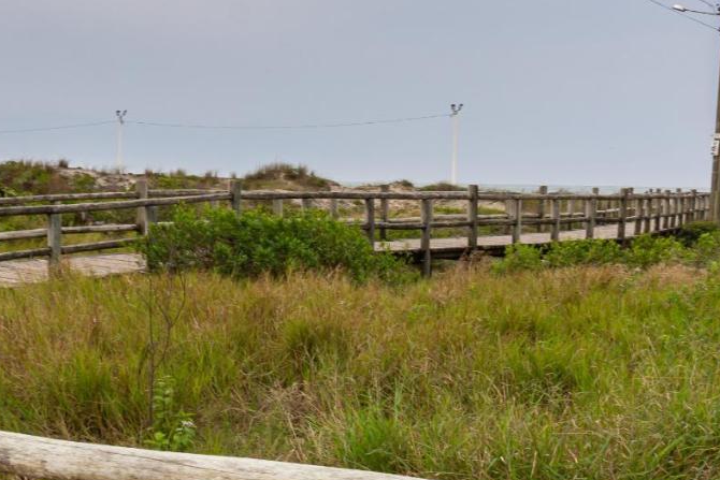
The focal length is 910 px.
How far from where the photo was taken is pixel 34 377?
17.0 ft

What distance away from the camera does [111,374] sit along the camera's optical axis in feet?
17.2

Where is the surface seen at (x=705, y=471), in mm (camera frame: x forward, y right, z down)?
(4107, 1462, 980)

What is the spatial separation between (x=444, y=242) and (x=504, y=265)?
4.33 meters

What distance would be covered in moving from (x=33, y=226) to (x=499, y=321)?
12902mm

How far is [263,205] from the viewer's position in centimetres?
1317

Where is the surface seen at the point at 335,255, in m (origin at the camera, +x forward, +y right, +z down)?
(10.99, -0.30, 0.18)

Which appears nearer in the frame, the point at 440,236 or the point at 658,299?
the point at 658,299

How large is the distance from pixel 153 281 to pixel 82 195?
12049mm

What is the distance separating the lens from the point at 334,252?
10987 mm

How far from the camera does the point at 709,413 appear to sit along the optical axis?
431cm

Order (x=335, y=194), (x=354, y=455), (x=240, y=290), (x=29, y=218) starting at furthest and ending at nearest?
(x=29, y=218) > (x=335, y=194) > (x=240, y=290) > (x=354, y=455)

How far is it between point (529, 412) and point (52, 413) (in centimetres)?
264

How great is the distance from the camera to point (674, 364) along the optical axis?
18.4ft

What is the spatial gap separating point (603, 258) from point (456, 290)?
794 cm

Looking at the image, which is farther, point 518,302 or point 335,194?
point 335,194

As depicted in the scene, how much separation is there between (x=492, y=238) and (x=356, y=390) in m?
13.3

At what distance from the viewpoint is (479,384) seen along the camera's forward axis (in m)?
5.52

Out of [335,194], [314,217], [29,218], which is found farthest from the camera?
[29,218]

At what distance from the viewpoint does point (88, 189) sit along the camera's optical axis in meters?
23.5

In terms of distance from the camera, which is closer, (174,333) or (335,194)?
(174,333)

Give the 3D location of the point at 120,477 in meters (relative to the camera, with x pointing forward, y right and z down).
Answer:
(2.66, -0.70, 0.69)

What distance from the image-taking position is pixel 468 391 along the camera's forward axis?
18.0ft
